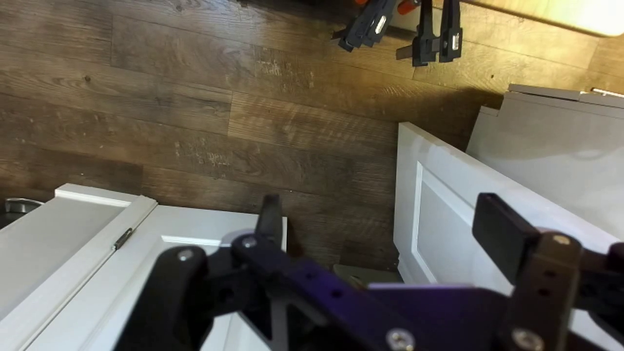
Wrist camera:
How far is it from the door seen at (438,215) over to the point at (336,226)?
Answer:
About 473 mm.
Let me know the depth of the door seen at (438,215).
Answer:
About 900 mm.
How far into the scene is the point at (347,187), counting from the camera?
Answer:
About 1256 mm.
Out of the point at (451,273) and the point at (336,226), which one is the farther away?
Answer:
The point at (336,226).
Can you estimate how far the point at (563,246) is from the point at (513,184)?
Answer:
About 590 mm.
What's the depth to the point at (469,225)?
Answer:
About 753 mm.
